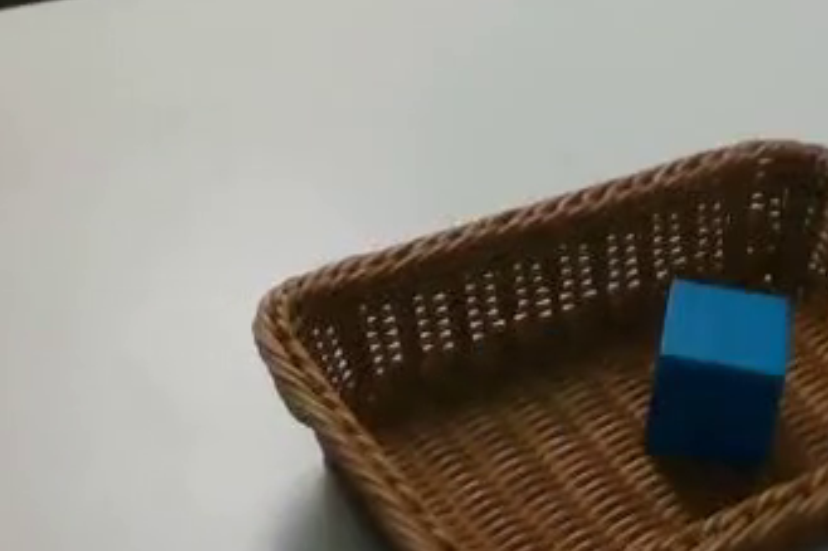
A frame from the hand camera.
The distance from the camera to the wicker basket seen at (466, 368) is 644 millimeters.
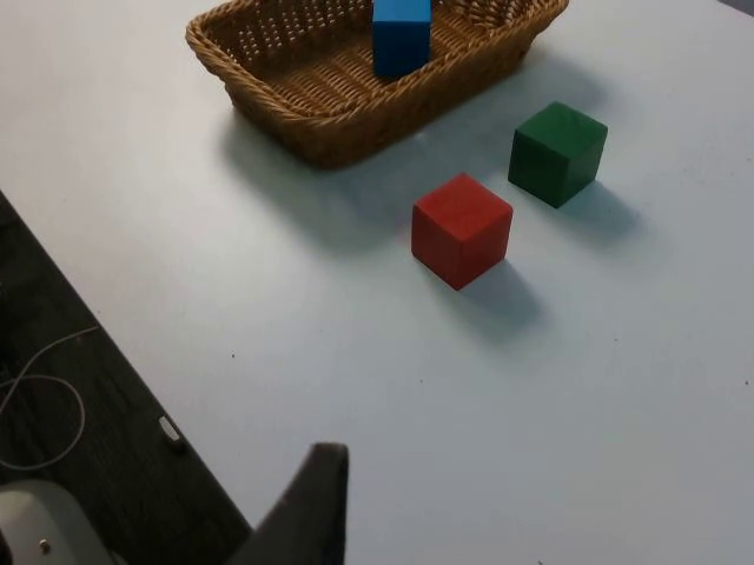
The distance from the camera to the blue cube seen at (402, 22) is 600 millimeters.
